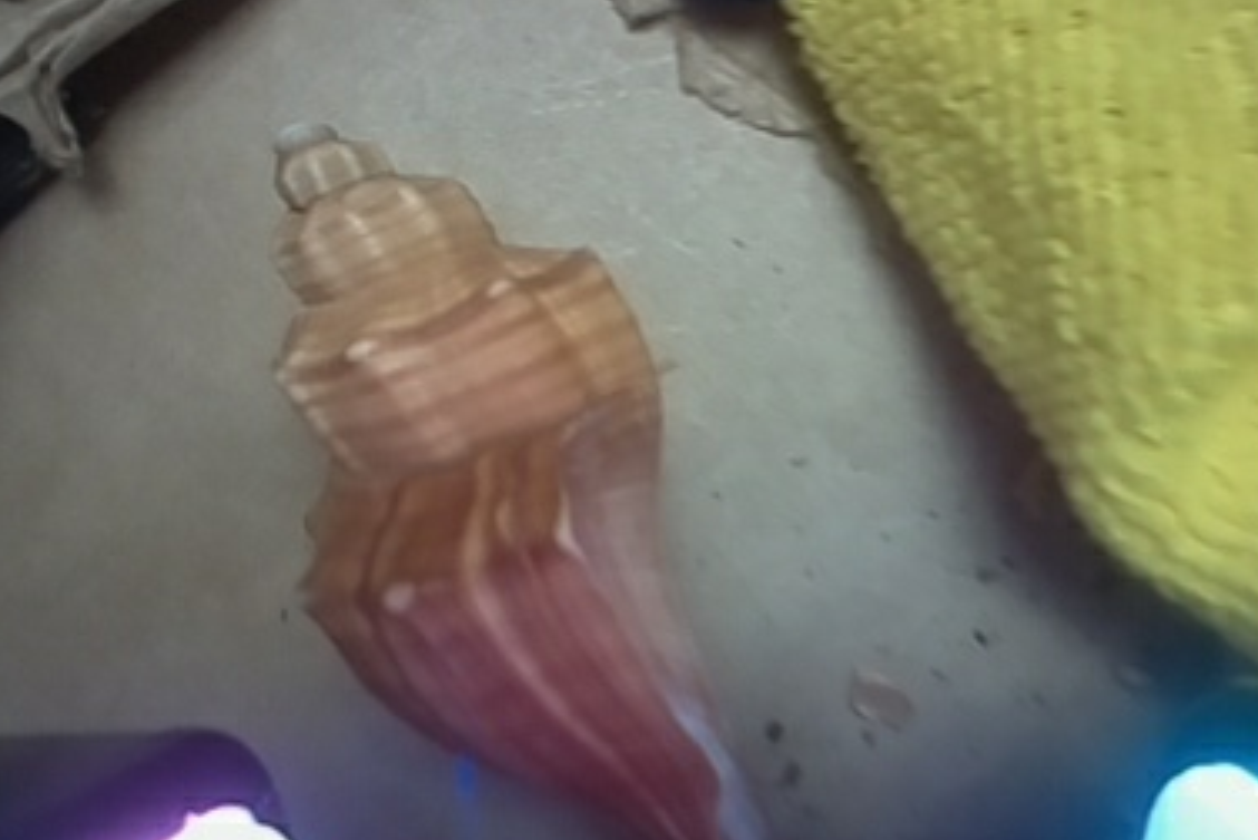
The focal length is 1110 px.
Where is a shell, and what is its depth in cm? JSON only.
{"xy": [470, 376], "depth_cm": 6.9}
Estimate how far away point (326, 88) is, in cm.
9.4
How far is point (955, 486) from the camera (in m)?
0.095
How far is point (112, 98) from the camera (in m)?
0.093
